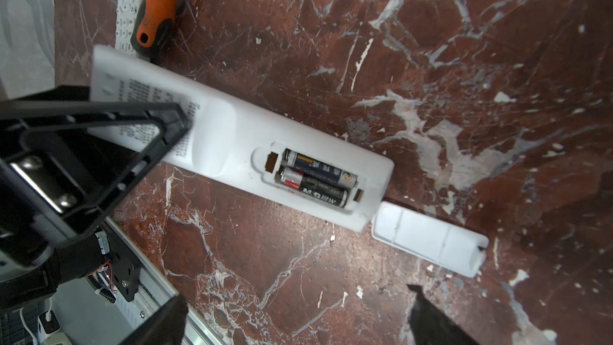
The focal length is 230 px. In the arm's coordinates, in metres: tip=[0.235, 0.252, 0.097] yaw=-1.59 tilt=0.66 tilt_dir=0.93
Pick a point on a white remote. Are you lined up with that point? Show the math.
White remote: at (229, 136)
Where the gripper would land if lowered straight down: (358, 236)
Gap right in the picture ≈ -0.056 m
Gap up in the picture ≈ 0.066 m
Picture right, in the arm's axes = (cos(yaw), sin(yaw)) = (cos(-1.59), sin(-1.59)) = (-0.019, -1.000)
Picture up, in the arm's axes = (-sin(yaw), cos(yaw)) = (1.000, -0.019)
Move = gap right × picture right + gap up × picture up = -0.056 × (-0.019, -1.000) + 0.066 × (1.000, -0.019) = (0.067, 0.055) m
Goal = tip + move = (0.235, 0.252) + (0.067, 0.055) = (0.302, 0.307) m
Distance to move = √(0.067² + 0.055²) = 0.087 m
Lined up (within 0.02 m)? 0.087 ≥ 0.02, so no
